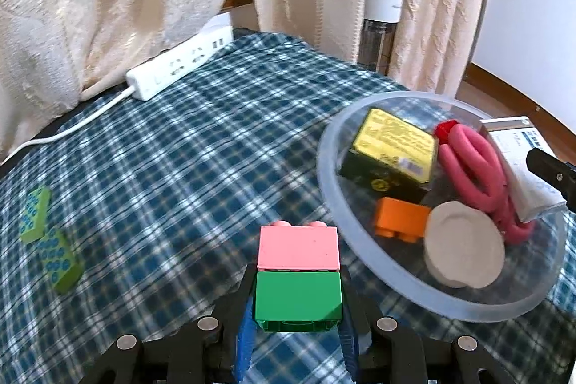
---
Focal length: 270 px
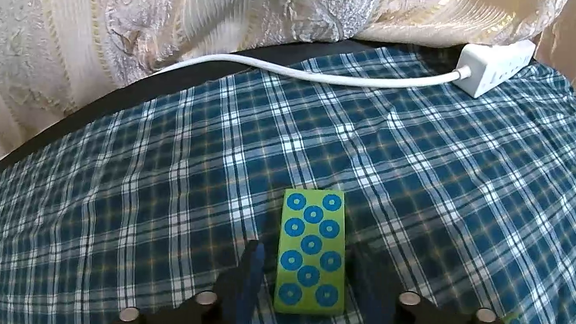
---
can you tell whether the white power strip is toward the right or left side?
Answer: right
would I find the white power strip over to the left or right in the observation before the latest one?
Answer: left
